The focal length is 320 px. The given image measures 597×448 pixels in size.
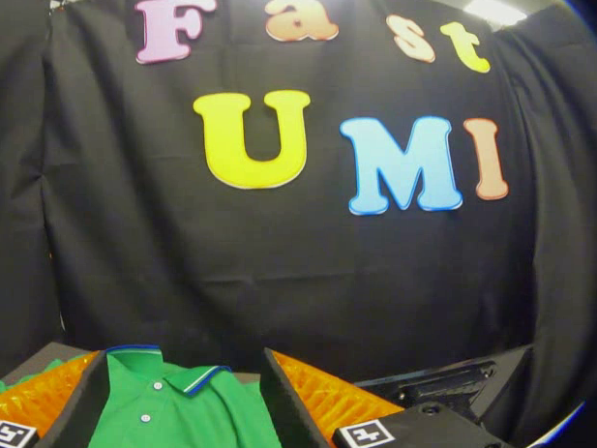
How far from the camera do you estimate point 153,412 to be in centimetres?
22.2

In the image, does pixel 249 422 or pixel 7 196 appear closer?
pixel 249 422

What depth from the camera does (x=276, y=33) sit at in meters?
0.819

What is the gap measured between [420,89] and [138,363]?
3.461 ft

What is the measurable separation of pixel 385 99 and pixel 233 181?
54.2cm

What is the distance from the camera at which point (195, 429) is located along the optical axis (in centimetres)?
21.4

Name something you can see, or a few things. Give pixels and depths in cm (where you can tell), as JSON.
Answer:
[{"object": "blue-and-white trimmed collar", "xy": [197, 380], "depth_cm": 26.3}, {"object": "dark ridged panel", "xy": [444, 384]}, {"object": "black cloth wall", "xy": [241, 276], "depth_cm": 87.6}]

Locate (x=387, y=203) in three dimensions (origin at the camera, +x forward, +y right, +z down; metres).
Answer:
(0.898, 0.263, -0.066)

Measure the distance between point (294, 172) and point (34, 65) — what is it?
3.047 ft

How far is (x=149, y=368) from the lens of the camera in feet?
0.915

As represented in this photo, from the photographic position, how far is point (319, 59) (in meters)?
0.843

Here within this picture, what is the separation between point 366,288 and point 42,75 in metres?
1.276

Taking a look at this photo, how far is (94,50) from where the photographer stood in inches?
27.58

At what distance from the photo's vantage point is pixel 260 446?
0.209 meters

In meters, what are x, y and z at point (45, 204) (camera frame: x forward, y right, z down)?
(0.699, -0.713, -0.073)

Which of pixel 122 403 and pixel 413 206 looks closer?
pixel 122 403

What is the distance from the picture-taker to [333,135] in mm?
874

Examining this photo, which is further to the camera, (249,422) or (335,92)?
(335,92)
